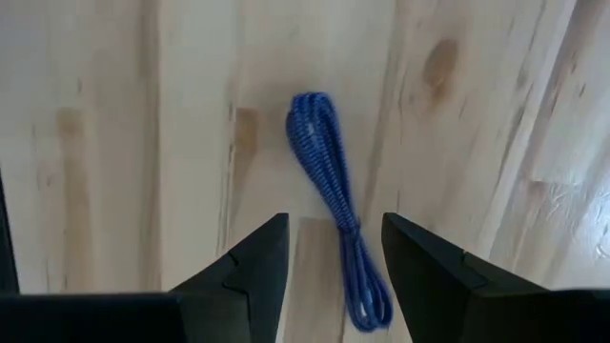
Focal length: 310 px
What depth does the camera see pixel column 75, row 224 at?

19 centimeters.

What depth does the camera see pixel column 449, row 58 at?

17 centimeters.

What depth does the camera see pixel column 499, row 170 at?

19 centimeters.

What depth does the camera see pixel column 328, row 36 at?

17 centimeters.

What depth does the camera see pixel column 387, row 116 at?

18 centimeters.

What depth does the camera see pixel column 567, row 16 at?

16 centimeters.

